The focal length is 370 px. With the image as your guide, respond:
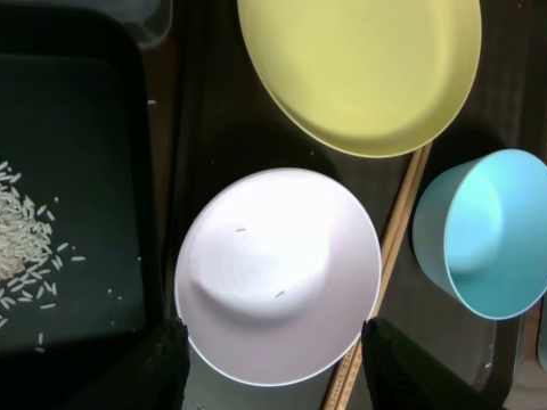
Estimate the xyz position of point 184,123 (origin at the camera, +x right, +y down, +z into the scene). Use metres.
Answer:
(-0.053, -0.049, 0.221)

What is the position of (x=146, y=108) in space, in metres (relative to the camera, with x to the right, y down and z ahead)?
(-0.062, -0.047, 0.179)

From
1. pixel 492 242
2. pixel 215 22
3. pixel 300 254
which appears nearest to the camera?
pixel 215 22

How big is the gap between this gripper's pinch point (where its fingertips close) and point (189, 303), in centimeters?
11.5

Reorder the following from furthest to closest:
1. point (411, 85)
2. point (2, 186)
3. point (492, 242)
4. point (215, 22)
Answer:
point (492, 242), point (411, 85), point (215, 22), point (2, 186)

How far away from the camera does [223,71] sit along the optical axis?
22.7cm

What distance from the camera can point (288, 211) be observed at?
0.799 feet

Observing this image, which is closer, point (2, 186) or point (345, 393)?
point (2, 186)

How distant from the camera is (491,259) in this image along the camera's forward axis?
0.991ft

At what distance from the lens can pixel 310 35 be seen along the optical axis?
244 mm

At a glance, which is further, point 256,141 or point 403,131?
point 403,131

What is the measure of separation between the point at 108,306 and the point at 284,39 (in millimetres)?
196

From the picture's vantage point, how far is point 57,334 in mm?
204

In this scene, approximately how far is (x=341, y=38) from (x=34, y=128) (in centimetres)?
19.6

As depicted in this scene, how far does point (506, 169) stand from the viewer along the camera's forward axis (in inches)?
10.57

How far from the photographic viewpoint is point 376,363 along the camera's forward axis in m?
0.082

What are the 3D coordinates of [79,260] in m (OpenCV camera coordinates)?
(-0.109, 0.031, 0.206)

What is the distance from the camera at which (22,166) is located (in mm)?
194

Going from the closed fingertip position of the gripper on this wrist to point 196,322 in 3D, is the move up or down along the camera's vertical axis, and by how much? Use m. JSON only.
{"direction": "down", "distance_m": 0.029}

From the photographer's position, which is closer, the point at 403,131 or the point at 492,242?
the point at 403,131

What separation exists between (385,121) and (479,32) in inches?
3.68

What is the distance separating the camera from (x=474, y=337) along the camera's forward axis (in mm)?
314

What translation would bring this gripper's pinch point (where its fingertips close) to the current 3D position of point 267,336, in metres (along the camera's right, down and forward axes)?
(-0.003, 0.050, 0.142)

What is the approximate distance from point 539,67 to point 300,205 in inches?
10.24

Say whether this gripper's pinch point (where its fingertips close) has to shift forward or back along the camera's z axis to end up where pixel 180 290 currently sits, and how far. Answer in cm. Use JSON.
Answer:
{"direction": "forward", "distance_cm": 8.6}

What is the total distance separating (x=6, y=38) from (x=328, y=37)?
0.184m

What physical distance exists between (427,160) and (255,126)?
5.53 inches
